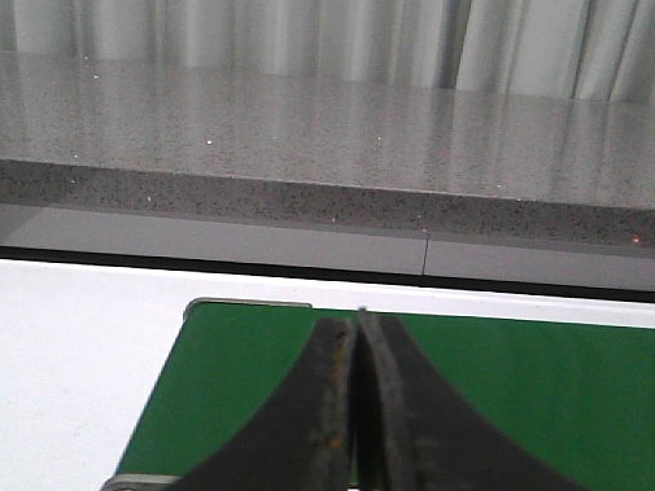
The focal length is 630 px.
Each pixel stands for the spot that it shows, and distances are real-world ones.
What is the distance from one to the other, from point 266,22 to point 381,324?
1.056 meters

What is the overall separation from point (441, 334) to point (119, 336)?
25.3cm

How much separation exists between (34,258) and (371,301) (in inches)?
12.62

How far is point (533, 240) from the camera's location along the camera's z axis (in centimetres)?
58.6

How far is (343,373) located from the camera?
0.096 metres

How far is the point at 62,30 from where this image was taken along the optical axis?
1.104 metres

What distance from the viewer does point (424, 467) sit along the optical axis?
7.0cm

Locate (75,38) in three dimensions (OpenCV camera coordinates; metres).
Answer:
(-0.435, -0.360, 1.110)

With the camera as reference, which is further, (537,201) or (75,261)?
(75,261)

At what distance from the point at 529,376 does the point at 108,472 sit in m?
0.242

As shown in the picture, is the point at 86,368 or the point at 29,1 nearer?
the point at 86,368

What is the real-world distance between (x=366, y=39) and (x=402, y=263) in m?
0.617

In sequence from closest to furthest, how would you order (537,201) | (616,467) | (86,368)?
(616,467) → (86,368) → (537,201)

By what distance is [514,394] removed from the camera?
0.342 m

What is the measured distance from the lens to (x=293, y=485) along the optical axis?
2.59 inches

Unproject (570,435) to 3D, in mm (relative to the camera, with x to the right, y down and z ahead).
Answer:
(118, 93, 313)

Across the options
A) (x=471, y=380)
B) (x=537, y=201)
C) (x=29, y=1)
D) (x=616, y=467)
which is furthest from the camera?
(x=29, y=1)

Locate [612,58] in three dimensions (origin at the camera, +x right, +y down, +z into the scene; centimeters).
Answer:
(51.2, -33.5, 111.3)

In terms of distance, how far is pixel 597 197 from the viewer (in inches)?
23.00

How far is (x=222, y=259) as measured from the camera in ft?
2.015

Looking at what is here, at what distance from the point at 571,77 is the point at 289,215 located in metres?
0.767

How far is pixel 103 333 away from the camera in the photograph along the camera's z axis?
50.1 centimetres
